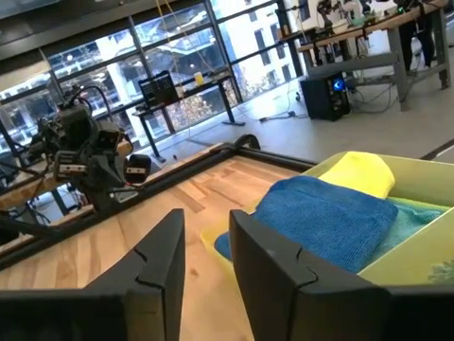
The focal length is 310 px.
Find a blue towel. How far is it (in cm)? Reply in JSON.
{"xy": [332, 218], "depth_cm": 33.3}
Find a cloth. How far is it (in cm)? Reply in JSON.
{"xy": [359, 173], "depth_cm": 38.6}
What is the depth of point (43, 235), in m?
0.720
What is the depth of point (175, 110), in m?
4.542
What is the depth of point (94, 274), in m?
0.529
